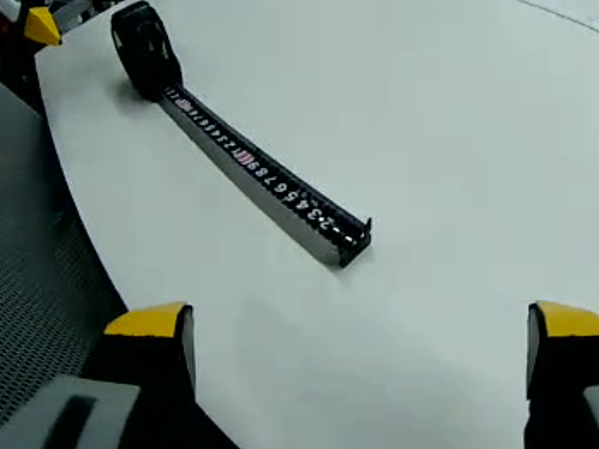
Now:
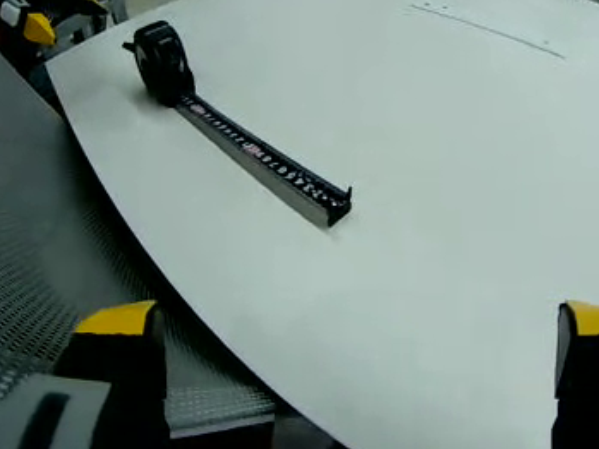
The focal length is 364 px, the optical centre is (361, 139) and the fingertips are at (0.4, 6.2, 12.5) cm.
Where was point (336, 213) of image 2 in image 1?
[351, 251]
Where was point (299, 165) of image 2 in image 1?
[302, 182]
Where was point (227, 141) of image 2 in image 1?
[215, 146]
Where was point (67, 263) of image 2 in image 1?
[39, 302]
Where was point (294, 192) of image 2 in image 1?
[295, 219]
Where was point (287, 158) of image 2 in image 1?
[287, 171]
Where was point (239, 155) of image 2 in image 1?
[228, 164]
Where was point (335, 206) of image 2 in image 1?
[350, 242]
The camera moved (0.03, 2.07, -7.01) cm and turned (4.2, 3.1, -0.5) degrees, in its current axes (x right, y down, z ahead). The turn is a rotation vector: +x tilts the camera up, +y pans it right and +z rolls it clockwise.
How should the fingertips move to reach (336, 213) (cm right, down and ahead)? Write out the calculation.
Same point in image 1: (351, 251)
Lens distortion: small
Without the rotation = (351, 251) rotated by (-4.2, -3.1, 0.5) degrees = (330, 281)
Parallax in y = 281 - 213 = 68 px
Pixels from centre = 281 - 139 = 142 px
Depth = (focal length × move down - pixels from centre × move ahead) / parallax = (364 × 2.07 - 142 × (-7.01)) / 68 = (753.48 - (-995.42)) / 68 = 1748.9 / 68 = 25.7 cm
Right of the camera = (x - centre x) × depth / focal length = (336 - 361) × 25.7 / 364 = -1.8 cm
Down from the camera = (y - centre y) × depth / focal length = (213 - 139) × 25.7 / 364 = 5.2 cm
Offset = (right, down, depth) - fingertips = (-1.8, 5.2, 25.7) - (0.4, 6.2, 12.5) = (-2.2, -1.0, 13.2) cm
Would closing now pinch that exact spot? no
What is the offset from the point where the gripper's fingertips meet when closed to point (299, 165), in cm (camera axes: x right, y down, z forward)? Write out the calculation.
Same point in image 1: (302, 182)
Lens distortion: small
Without the rotation = (302, 182) rotated by (-4.2, -3.1, 0.5) degrees = (280, 209)
Parallax in y = 209 - 165 = 44 px
Pixels from centre = 209 - 139 = 70 px
Depth = (focal length × move down - pixels from centre × move ahead) / parallax = (364 × 2.07 - 70 × (-7.01)) / 44 = (753.48 - (-490.7)) / 44 = 1244.18 / 44 = 28.3 cm
Right of the camera = (x - centre x) × depth / focal length = (299 - 361) × 28.3 / 364 = -4.8 cm
Down from the camera = (y - centre y) × depth / focal length = (165 - 139) × 28.3 / 364 = 2.0 cm
Offset = (right, down, depth) - fingertips = (-4.8, 2.0, 28.3) - (0.4, 6.2, 12.5) = (-5.2, -4.2, 15.8) cm
Would closing now pinch that exact spot? no
